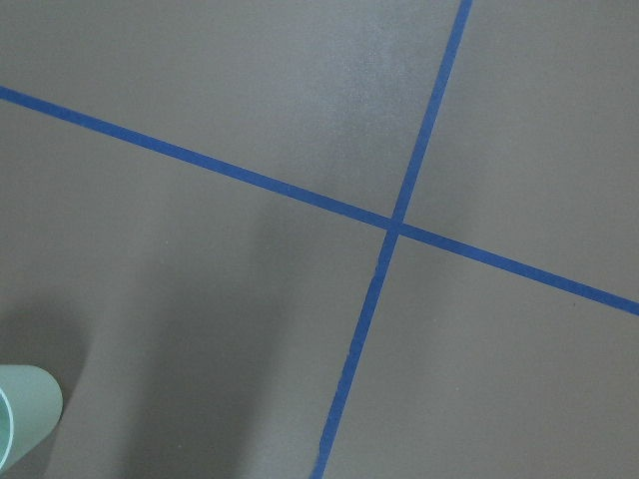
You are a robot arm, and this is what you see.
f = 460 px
> Is the spot at (189, 189) at a shallower depth than the green cup at (24, 418)? Reply YES or NO.
NO
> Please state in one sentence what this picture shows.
The picture shows a plain grey surface crossed by two blue lines, with part of a pale green, cup-like object at the lower left edge.
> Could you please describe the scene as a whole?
The scene is a mostly bare grey surface on which two straight blue lines intersect to form a cross. A pale green, rounded object resembling a cup is partly visible in the lower left corner, and soft shadows fall across the surface nearby.
> Could you check if the spot at (129, 459) is closer to the camera than 19 cm? Reply YES or NO.
NO
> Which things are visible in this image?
A grey surface, two crossing blue lines and a partly visible pale green, cup-like object are in view.
